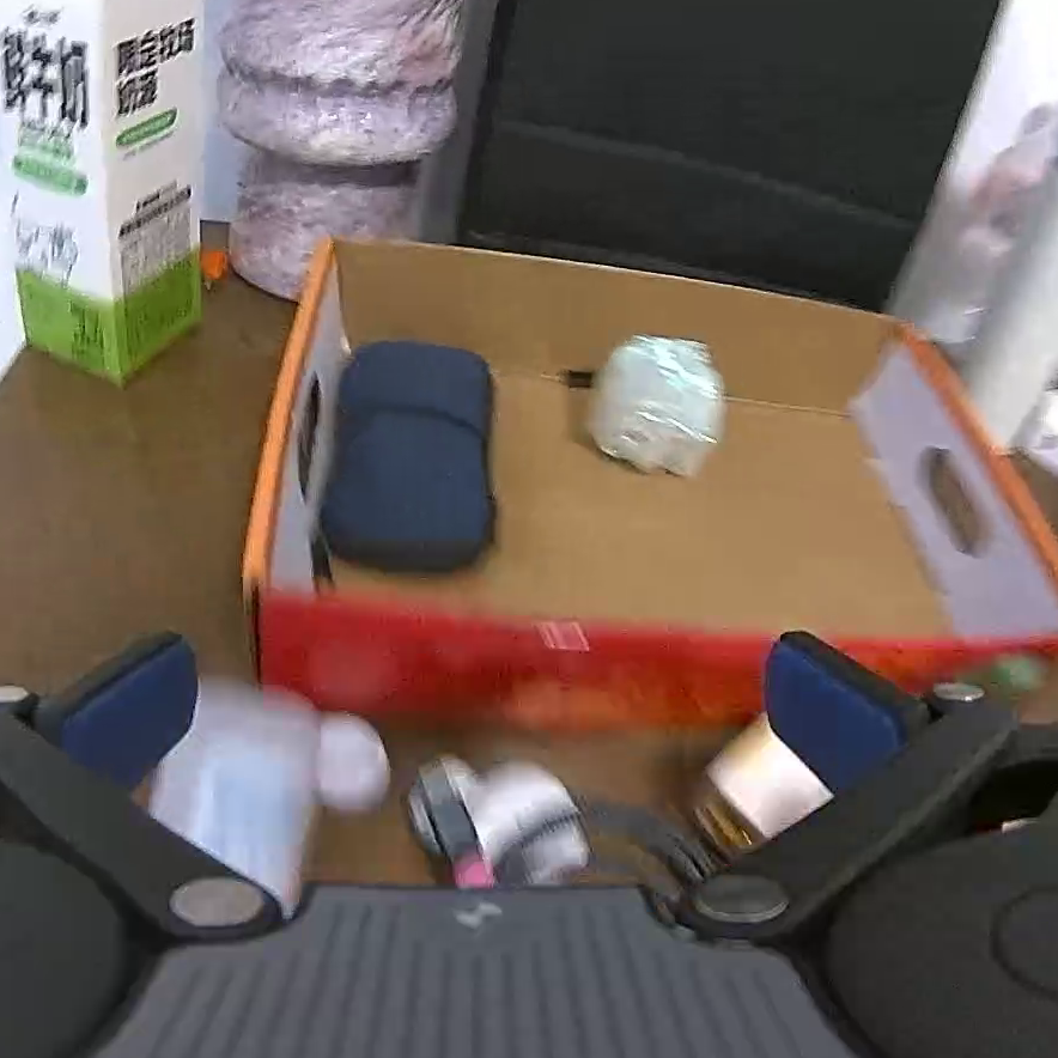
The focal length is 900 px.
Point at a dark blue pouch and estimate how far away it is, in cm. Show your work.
Pixel: (408, 460)
Edges: (330, 444), (490, 473)
Apparent span = √((490 - 330)² + (473 - 444)²) = 163 px
Physical span ≈ 6.8 cm
Depth = focal length · physical span / apparent span = 900 · 6.8 / 163 = 37.5 cm
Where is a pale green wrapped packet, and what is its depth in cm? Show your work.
Pixel: (661, 405)
Edges: (648, 473), (665, 338)
Apparent span = √((665 - 648)² + (473 - 338)²) = 136 px
Physical span ≈ 6.4 cm
Depth = focal length · physical span / apparent span = 900 · 6.4 / 136 = 42.4 cm
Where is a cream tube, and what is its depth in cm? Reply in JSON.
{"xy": [765, 786], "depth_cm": 26.1}
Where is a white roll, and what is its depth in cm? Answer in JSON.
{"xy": [508, 816], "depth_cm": 26.1}
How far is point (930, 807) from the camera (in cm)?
7.0
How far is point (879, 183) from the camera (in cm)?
44.2
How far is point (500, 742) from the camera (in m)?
0.30
